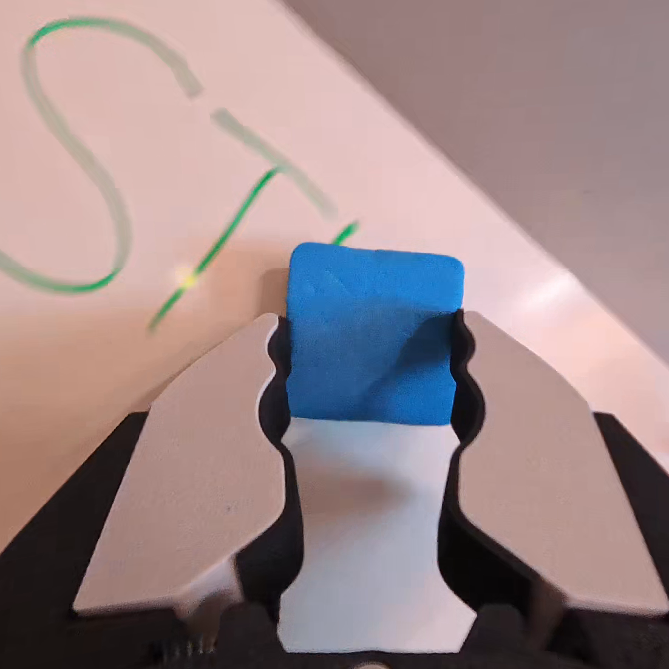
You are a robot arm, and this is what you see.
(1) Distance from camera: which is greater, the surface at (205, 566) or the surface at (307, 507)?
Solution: The surface at (307, 507)
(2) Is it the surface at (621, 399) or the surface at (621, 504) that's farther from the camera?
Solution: The surface at (621, 399)
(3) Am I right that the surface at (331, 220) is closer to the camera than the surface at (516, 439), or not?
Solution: Nope
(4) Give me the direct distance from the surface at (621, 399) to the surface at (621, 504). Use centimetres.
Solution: 10.4 cm
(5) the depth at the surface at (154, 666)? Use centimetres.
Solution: 5.2 cm
